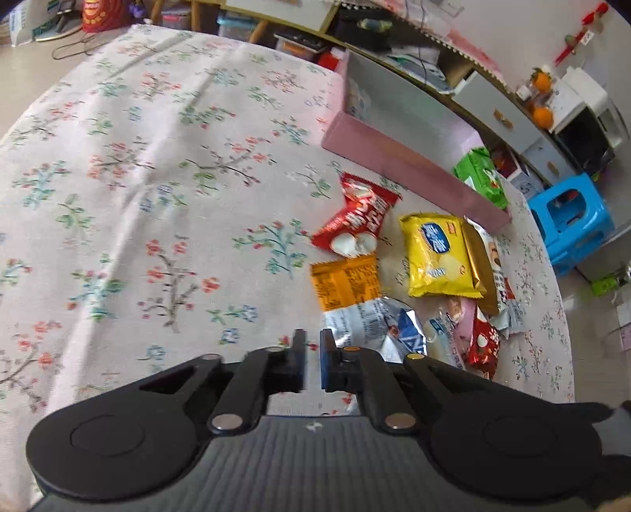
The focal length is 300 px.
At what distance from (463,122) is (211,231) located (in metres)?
0.409

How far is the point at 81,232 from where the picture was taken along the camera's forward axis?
0.140m

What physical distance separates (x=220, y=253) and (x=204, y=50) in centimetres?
28.2

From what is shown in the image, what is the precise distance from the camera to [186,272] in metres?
0.160

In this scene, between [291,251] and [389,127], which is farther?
[389,127]

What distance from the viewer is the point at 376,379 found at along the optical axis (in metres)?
0.080

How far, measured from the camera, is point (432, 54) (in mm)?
795

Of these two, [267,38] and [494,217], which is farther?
[267,38]

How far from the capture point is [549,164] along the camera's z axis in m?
0.996

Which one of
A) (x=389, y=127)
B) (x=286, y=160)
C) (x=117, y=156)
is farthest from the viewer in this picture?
(x=389, y=127)

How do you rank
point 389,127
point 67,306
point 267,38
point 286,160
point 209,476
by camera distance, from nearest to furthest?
point 209,476
point 67,306
point 286,160
point 389,127
point 267,38

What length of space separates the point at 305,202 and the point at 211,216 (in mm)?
73

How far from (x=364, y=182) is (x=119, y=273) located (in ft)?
0.580

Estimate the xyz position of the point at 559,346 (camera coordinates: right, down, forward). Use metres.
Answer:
(0.358, 0.115, 0.303)

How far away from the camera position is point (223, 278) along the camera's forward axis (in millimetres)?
168

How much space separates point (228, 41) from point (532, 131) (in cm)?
122.2

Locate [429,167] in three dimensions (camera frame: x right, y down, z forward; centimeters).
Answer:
(11.1, -9.6, 25.4)

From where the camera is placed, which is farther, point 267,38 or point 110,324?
point 267,38

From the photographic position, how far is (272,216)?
0.653 ft

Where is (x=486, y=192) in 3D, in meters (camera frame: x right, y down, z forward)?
(0.199, -0.086, 0.286)

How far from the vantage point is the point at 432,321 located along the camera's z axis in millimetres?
200

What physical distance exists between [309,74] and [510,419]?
1.278ft

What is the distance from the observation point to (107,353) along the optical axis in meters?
0.123
